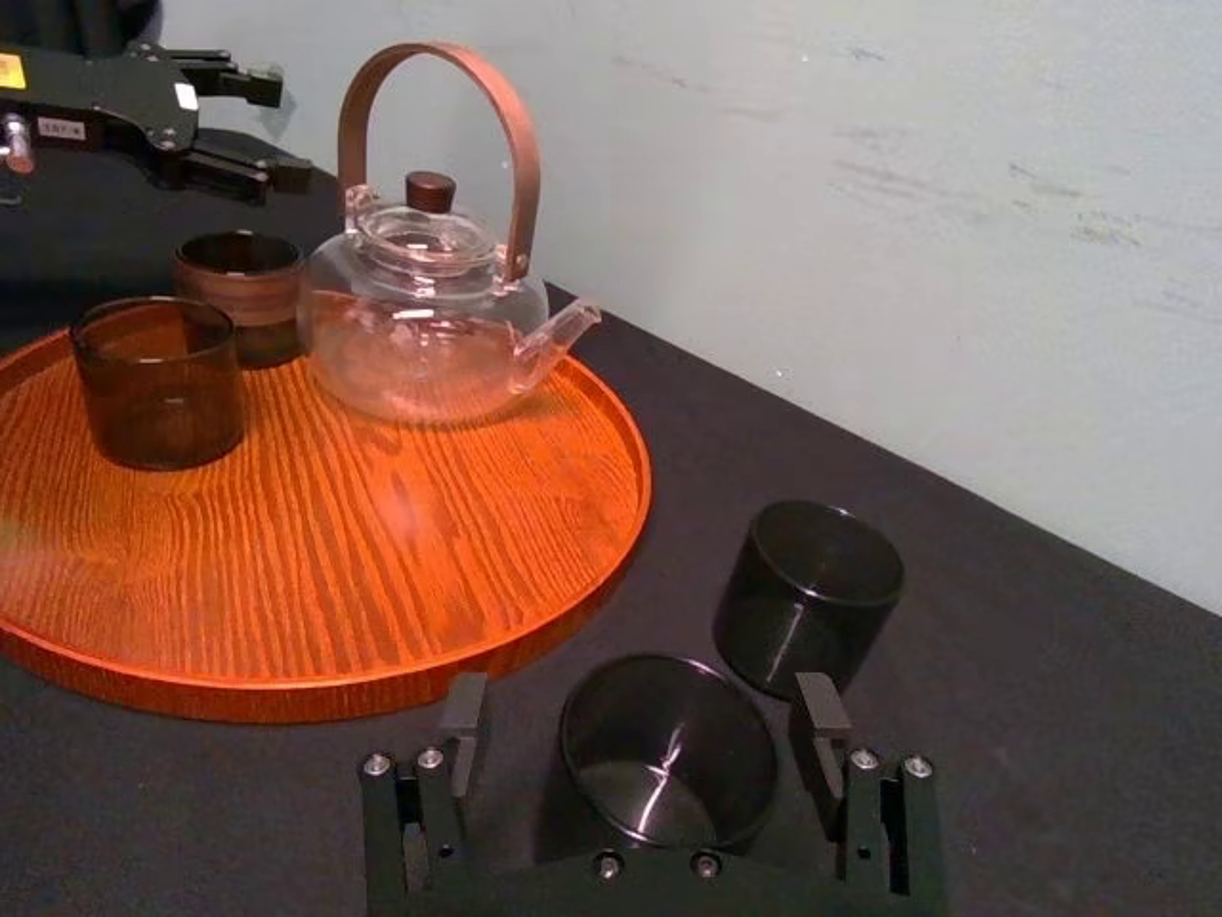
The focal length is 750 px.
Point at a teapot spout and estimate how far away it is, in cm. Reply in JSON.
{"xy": [548, 342], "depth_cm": 40.3}
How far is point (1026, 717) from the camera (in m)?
0.328
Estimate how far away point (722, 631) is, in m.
0.324
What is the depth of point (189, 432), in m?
0.345
